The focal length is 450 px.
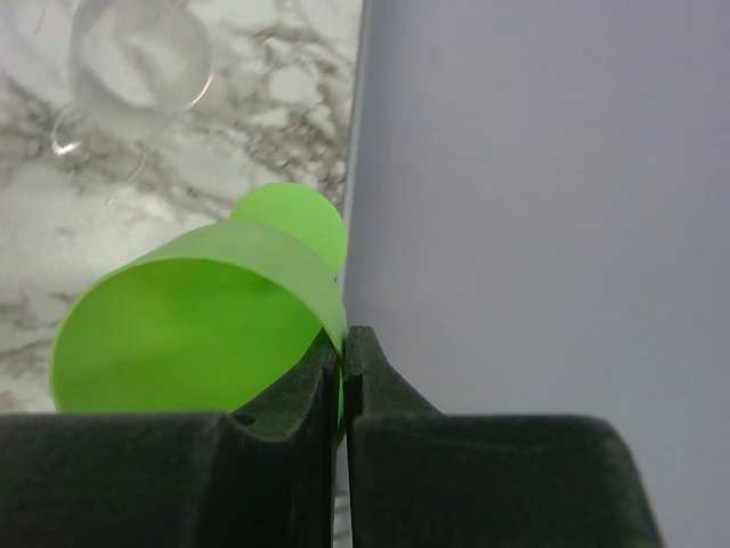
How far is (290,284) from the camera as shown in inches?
4.87

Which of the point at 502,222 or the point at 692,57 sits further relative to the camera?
the point at 502,222

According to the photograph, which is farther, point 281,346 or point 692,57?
point 692,57

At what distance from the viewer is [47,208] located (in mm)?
337

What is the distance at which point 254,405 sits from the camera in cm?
8.2

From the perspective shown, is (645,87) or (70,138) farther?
(70,138)

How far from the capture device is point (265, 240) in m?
0.14

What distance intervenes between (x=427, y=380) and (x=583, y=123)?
0.26 metres

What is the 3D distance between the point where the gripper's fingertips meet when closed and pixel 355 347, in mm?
32

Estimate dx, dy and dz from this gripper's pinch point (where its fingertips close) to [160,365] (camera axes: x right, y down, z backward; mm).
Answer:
(-67, 14, -10)

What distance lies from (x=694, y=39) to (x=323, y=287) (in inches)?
11.61

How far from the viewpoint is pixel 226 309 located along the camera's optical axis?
18.0 cm

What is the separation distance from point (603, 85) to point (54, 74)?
0.41 m

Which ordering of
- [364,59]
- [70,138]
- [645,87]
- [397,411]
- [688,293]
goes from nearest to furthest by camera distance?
[397,411] → [688,293] → [645,87] → [70,138] → [364,59]

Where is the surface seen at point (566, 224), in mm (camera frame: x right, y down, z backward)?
(149, -39, -334)

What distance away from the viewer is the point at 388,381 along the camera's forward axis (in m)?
0.09

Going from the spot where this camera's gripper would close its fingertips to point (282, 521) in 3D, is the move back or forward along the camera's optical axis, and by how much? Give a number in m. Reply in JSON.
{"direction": "back", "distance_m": 0.098}

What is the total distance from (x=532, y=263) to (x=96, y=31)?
39.0 centimetres

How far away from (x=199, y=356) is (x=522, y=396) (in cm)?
26.6

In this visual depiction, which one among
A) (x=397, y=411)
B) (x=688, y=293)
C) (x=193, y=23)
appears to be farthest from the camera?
(x=193, y=23)

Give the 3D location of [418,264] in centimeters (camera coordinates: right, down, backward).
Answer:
(5.2, -1.2, -45.6)

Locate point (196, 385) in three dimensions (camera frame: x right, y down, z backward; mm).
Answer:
(-63, 40, -166)

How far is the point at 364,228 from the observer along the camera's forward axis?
1.732 feet

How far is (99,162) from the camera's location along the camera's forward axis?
35.6 cm

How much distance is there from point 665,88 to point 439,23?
0.26 metres

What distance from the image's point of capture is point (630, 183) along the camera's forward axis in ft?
0.98

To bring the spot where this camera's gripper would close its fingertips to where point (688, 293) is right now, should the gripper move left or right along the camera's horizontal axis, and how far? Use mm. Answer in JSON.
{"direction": "right", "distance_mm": 199}
